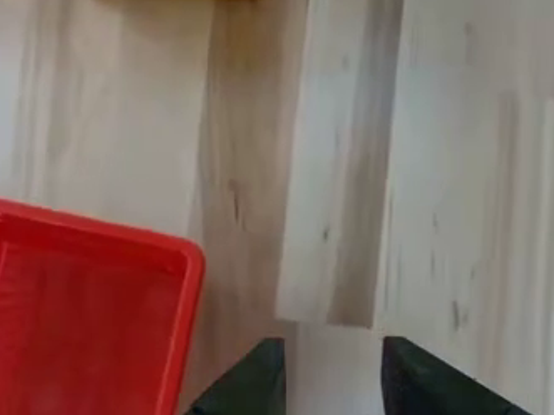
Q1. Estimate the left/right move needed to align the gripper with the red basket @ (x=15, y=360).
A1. 13.5cm to the left or so.

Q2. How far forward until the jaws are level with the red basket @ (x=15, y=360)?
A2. Estimated 11.9cm.

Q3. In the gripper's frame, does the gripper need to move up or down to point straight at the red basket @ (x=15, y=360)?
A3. Move the gripper down.

